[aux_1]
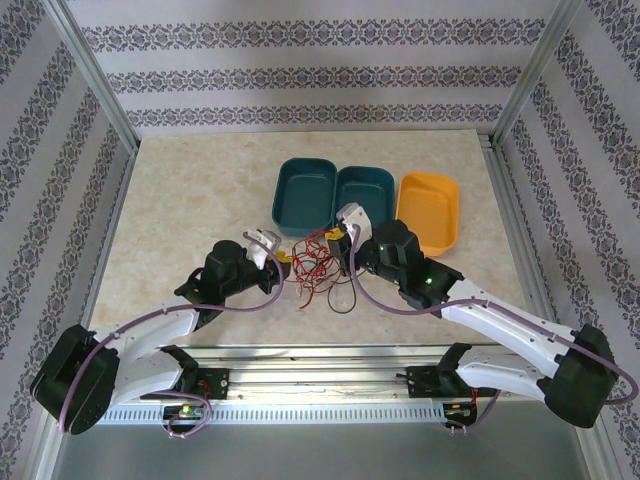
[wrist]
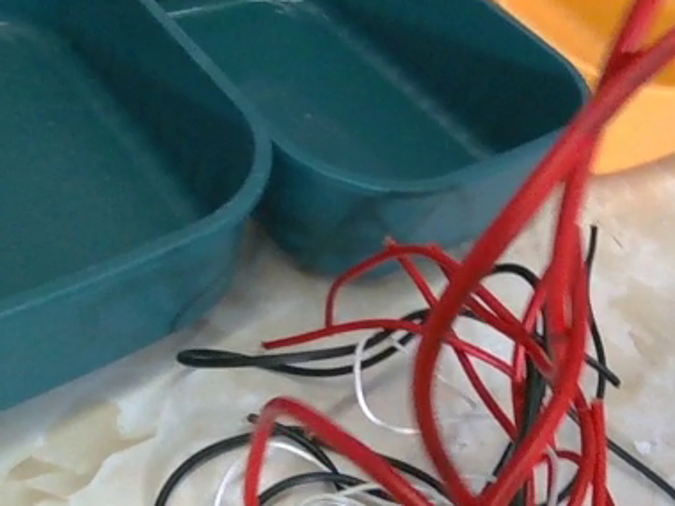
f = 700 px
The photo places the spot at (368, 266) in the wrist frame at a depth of 28 centimetres.
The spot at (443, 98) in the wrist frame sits 39 centimetres from the camera.
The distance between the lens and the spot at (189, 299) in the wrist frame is 24 centimetres.
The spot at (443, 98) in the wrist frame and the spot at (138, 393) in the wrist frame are 24 centimetres apart.
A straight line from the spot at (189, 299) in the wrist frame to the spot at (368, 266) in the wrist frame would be 8 centimetres long.
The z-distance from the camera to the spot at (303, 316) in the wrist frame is 28 centimetres.
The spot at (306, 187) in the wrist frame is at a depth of 25 centimetres.
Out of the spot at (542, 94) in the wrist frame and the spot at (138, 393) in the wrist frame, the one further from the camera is the spot at (542, 94) in the wrist frame.
